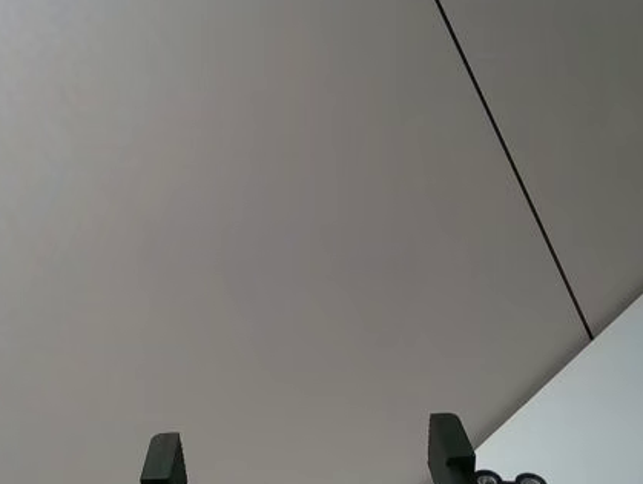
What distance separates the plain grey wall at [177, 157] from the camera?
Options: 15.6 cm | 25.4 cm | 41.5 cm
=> 41.5 cm
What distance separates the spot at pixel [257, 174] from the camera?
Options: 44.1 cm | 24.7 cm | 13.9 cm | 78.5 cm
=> 44.1 cm
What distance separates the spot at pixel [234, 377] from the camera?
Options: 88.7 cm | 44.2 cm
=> 44.2 cm
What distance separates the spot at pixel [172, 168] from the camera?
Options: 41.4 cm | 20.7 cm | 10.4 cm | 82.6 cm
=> 41.4 cm
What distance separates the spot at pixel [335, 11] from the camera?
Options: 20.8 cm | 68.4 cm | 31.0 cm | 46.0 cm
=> 46.0 cm
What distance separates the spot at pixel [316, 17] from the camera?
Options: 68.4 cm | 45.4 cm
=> 45.4 cm
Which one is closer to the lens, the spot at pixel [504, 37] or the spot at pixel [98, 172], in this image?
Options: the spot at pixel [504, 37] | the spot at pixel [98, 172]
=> the spot at pixel [98, 172]
